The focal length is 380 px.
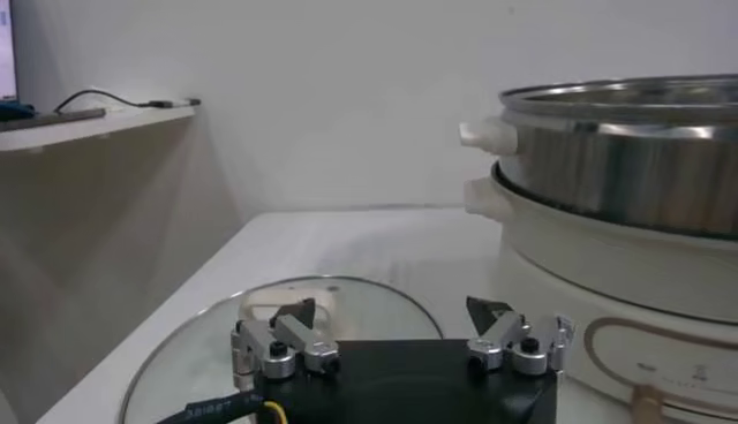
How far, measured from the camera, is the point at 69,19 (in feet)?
2.187

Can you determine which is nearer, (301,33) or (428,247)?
(428,247)

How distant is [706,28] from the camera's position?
1.827ft

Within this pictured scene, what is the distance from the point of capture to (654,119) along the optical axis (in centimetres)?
21.0

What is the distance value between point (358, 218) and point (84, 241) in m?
0.618

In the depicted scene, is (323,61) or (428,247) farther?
(323,61)

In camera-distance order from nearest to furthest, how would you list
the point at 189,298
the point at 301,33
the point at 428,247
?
the point at 189,298
the point at 428,247
the point at 301,33

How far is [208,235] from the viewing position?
786 millimetres

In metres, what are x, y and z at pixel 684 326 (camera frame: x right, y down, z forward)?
(0.198, 0.071, 0.238)

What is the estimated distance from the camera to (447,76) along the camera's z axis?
634 mm

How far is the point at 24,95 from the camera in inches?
28.32

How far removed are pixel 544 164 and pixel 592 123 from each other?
4.8 cm

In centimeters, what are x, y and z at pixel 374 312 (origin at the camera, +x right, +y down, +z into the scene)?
(0.2, 10.6, 41.3)

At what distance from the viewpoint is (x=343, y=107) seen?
67.1 cm

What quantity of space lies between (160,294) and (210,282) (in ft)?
1.455

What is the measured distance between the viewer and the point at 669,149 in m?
0.209

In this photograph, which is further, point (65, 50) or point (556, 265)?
point (65, 50)

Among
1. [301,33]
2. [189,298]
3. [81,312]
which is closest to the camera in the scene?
[189,298]

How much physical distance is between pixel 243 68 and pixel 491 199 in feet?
1.729

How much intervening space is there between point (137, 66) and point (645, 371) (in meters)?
0.837

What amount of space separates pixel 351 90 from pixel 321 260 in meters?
0.307

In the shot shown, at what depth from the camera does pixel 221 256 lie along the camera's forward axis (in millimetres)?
579

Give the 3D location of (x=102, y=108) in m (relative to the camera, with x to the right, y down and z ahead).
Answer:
(-0.393, -0.155, 0.544)
